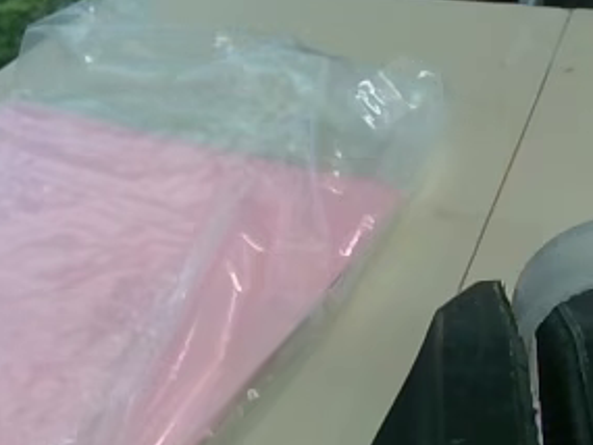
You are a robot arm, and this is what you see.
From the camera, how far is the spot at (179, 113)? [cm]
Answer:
47.7
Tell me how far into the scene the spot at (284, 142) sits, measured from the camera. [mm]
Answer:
441
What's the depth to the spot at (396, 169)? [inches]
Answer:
16.7
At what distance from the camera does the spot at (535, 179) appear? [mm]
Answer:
413
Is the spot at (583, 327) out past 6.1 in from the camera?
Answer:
No.
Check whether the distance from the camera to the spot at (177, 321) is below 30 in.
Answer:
Yes.
